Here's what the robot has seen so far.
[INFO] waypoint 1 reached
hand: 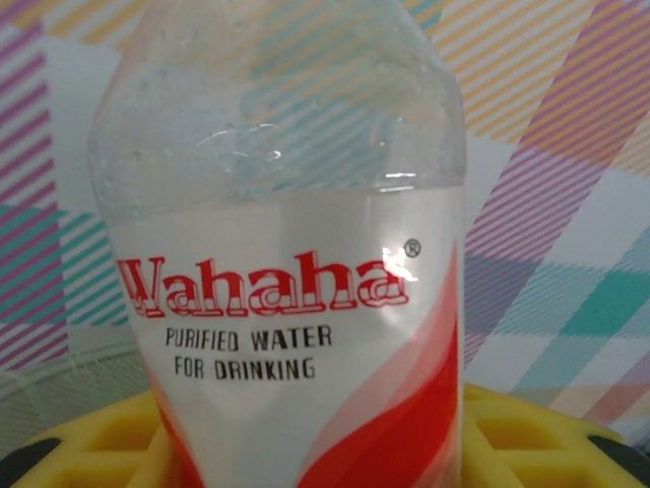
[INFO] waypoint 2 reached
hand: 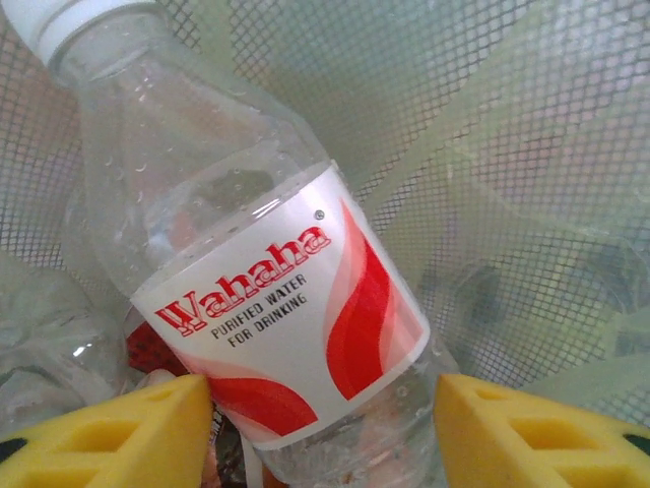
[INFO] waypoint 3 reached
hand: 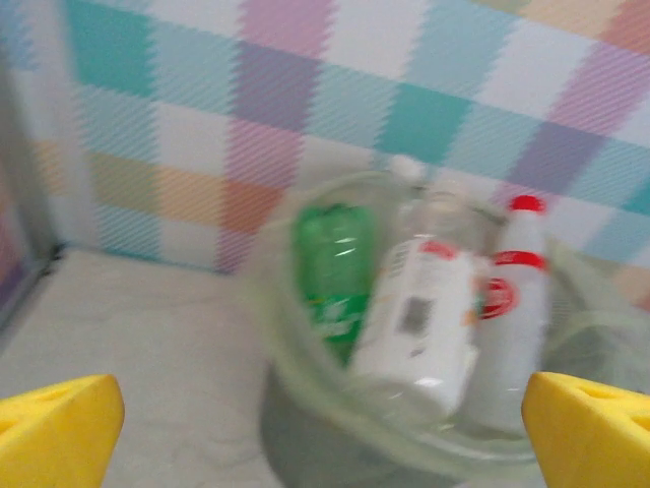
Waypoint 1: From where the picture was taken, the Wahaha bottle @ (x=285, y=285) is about 5.1 cm away.
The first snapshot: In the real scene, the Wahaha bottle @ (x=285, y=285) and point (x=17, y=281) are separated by 24.8 cm, point to point.
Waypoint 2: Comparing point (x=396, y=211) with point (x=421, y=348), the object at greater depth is point (x=396, y=211).
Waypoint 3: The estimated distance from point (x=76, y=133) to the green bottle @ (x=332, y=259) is 38.9 cm.
